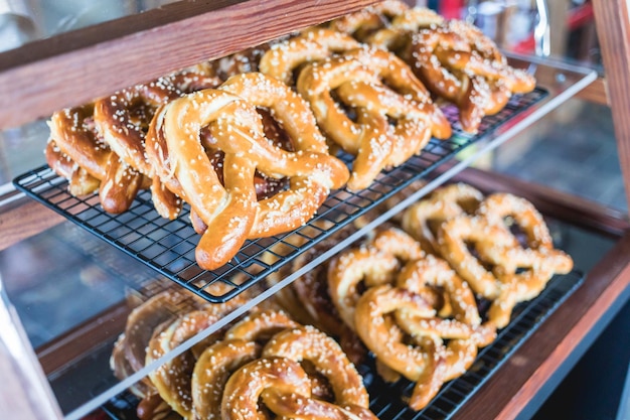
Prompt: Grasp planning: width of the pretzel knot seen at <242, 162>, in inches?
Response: 5.0 inches

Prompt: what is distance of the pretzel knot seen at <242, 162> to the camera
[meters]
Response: 0.639 meters

